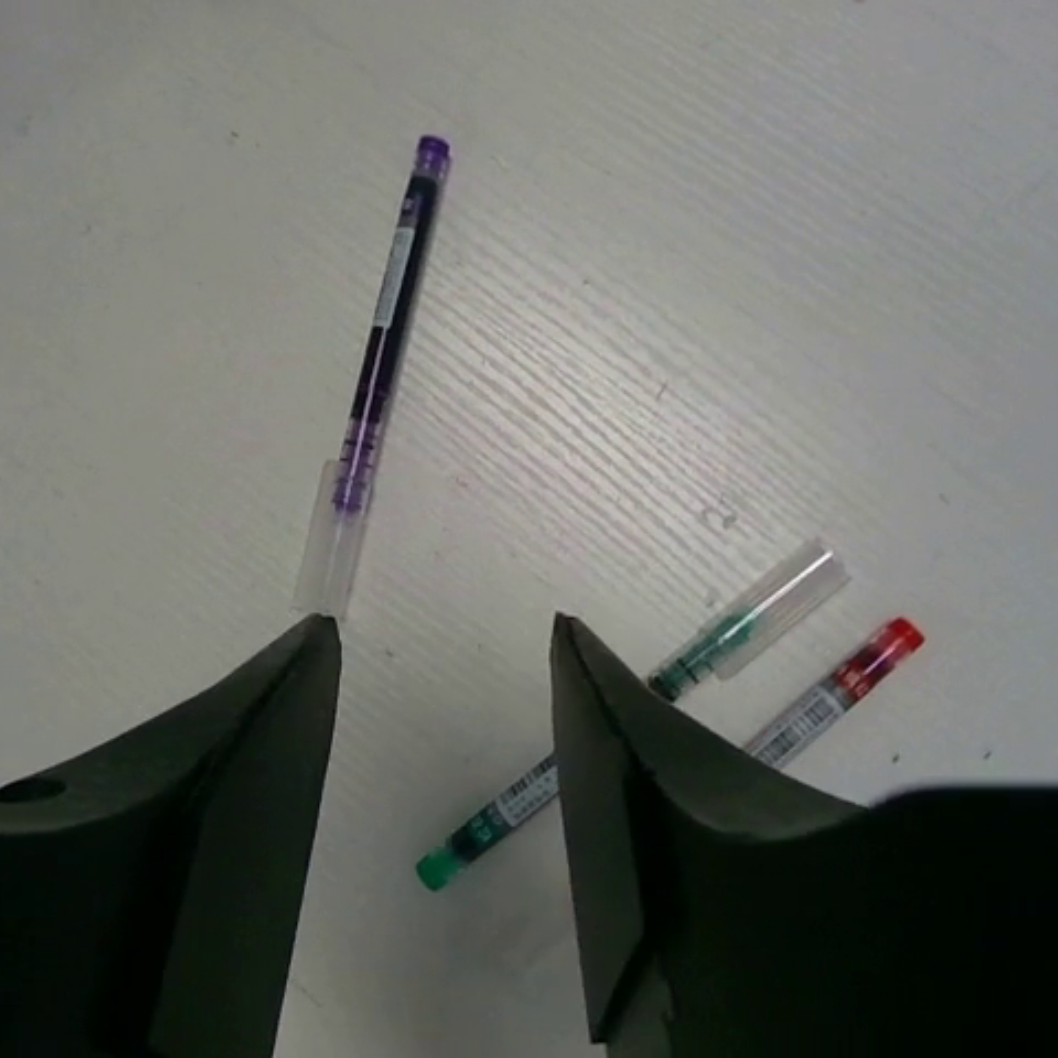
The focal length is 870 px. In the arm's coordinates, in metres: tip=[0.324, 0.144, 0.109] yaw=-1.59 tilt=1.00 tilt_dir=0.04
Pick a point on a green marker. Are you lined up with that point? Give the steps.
Green marker: pixel (812, 574)
Spot straight below the gripper: (491, 639)
Offset right in the image ≈ 0.088 m
Offset up in the image ≈ 0.018 m
Image right, in the arm's axes = (cos(yaw), sin(yaw)) = (cos(-1.59), sin(-1.59)) = (-0.019, -1.000)
Image up, in the arm's axes = (-sin(yaw), cos(yaw)) = (1.000, -0.019)
Move = offset right * image right + offset up * image up = 0.088 * (-0.019, -1.000) + 0.018 * (1.000, -0.019) = (0.016, -0.088) m
Goal = tip + move = (0.324, 0.144) + (0.016, -0.088) = (0.340, 0.056) m
Length of the move = sqrt(0.016^2 + (-0.088)^2) = 0.089 m
Lined up (within 0.02 m)? 0.089 >= 0.02, so no
